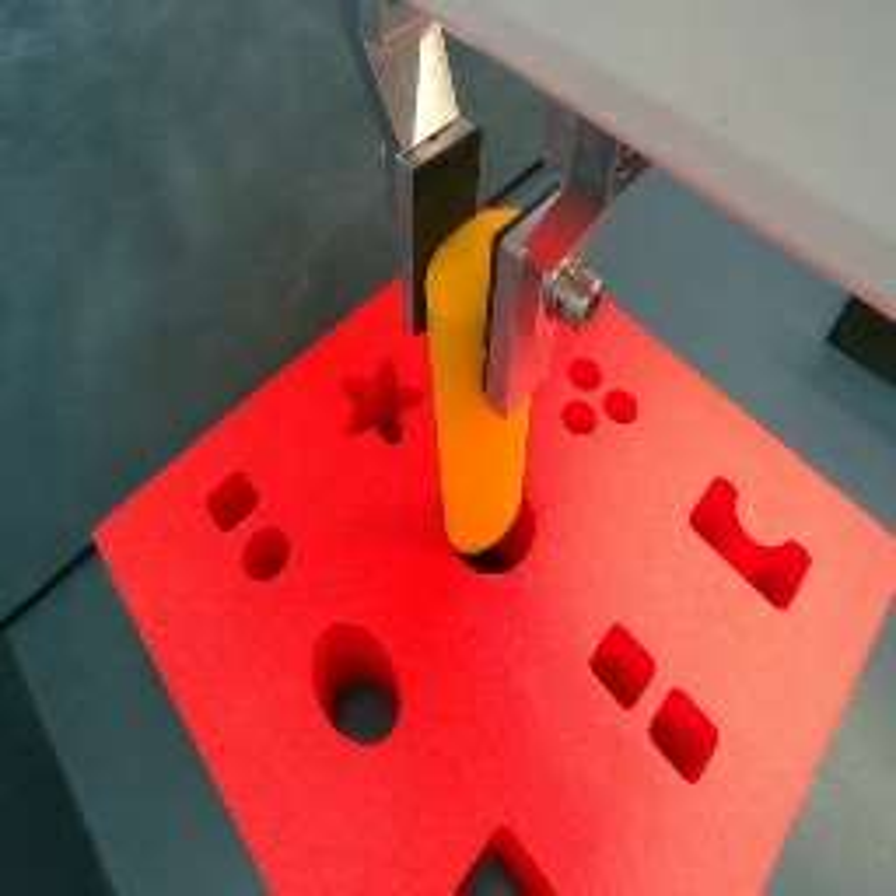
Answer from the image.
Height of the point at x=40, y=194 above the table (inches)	3.6
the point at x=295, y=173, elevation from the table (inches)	2.3
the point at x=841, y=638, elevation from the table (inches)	1.9
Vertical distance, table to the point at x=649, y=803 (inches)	1.9
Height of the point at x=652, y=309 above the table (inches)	0.0
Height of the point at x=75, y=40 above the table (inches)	4.8
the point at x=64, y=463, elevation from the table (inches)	1.1
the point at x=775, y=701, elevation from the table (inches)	1.9
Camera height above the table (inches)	9.4
